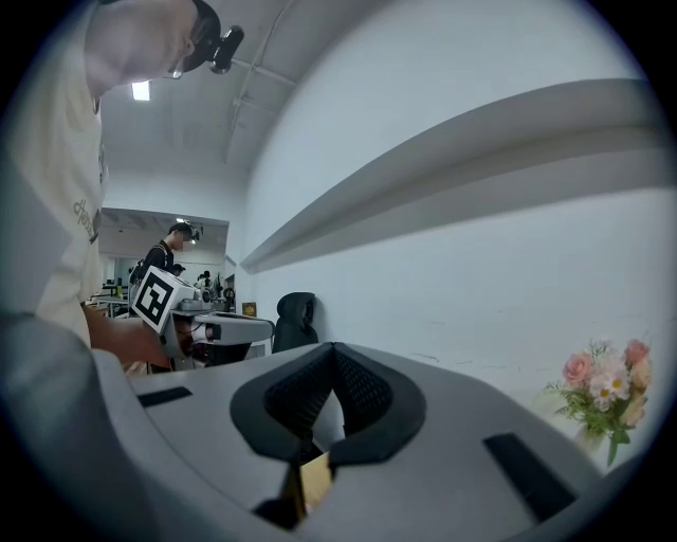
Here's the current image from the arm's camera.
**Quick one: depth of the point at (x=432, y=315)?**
Looking through the camera, the point at (x=432, y=315) is about 15.0 inches away.

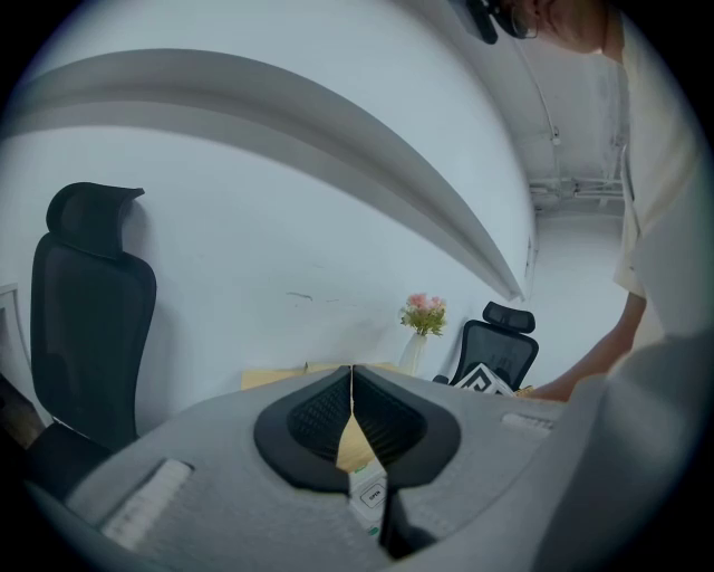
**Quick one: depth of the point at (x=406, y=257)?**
Looking through the camera, the point at (x=406, y=257) is about 26.6 inches away.

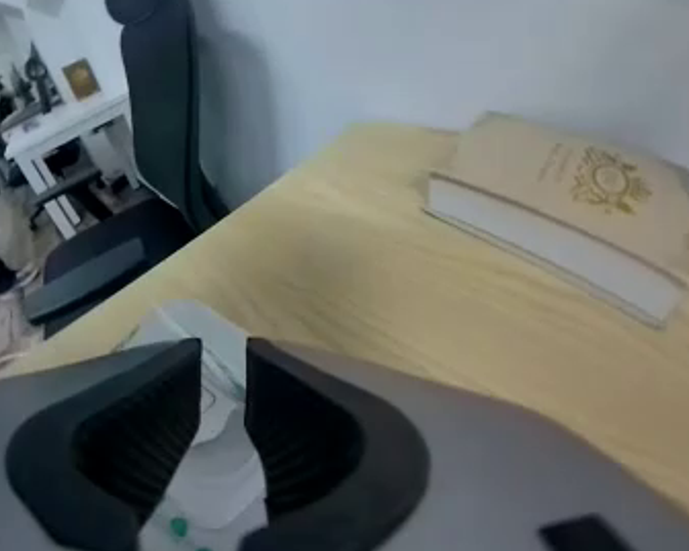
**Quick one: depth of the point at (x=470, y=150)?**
Looking through the camera, the point at (x=470, y=150) is about 11.2 inches away.

